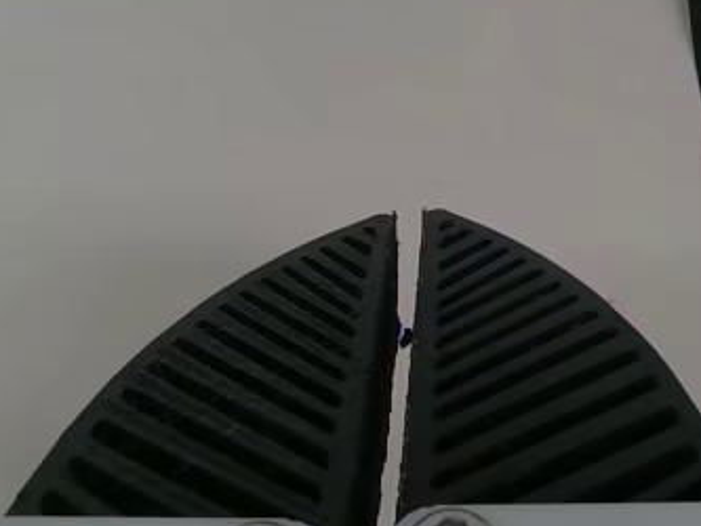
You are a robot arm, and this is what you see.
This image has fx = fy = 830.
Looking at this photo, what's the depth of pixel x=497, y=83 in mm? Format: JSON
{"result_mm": 391}
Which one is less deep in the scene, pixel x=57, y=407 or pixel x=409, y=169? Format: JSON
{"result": "pixel x=57, y=407"}
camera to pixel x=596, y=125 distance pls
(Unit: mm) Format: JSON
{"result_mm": 370}
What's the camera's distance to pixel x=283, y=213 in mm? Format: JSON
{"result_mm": 357}
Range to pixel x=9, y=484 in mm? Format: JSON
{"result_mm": 298}
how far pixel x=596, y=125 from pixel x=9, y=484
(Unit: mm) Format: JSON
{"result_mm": 276}
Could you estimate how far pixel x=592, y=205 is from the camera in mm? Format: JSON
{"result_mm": 343}
